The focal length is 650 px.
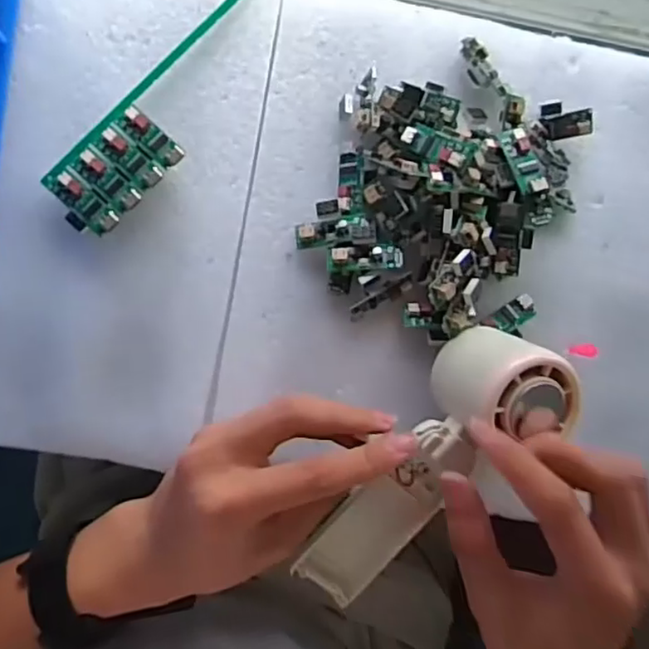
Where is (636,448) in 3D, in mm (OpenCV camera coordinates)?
(181, 72, 376)

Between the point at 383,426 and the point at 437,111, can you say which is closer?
the point at 383,426

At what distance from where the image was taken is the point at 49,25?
0.344 metres

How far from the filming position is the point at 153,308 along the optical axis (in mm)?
348

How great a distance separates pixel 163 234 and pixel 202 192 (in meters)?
0.031

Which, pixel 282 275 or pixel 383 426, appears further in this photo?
pixel 282 275

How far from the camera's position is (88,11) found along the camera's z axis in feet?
1.143

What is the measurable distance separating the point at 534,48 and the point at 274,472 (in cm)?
28.0

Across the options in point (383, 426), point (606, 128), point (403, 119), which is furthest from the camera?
point (606, 128)

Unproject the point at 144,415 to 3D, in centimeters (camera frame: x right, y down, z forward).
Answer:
(-9.7, 4.9, 34.9)

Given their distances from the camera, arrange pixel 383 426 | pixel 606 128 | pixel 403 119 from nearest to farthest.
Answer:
pixel 383 426, pixel 403 119, pixel 606 128

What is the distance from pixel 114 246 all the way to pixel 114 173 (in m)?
0.038

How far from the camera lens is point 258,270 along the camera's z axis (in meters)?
0.351

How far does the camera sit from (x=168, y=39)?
0.350m

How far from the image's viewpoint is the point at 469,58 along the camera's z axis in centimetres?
36.1

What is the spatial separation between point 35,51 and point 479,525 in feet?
1.065

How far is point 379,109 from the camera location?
34.9 centimetres

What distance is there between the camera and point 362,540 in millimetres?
343

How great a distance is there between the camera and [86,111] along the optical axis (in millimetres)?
342

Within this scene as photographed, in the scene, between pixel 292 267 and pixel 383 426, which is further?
pixel 292 267

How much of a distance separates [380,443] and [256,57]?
0.714ft

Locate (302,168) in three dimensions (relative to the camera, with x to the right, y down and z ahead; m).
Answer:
(-0.012, -0.085, 0.354)

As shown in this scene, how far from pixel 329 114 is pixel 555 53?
0.139 m
